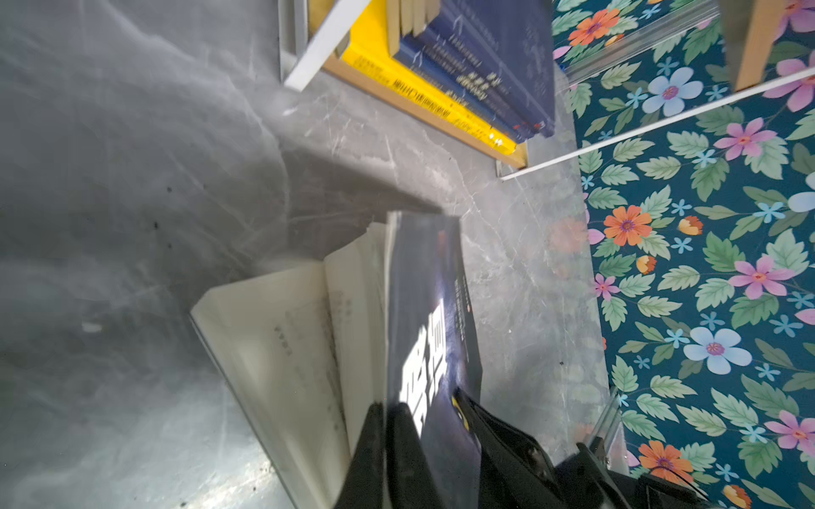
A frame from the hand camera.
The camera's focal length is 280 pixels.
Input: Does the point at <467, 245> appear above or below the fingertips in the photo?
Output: Above
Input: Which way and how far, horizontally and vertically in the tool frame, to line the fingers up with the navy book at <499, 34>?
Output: Right by 73 mm; up by 127 mm
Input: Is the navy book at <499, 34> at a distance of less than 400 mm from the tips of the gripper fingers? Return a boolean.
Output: True
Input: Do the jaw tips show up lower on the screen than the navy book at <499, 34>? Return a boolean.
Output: True
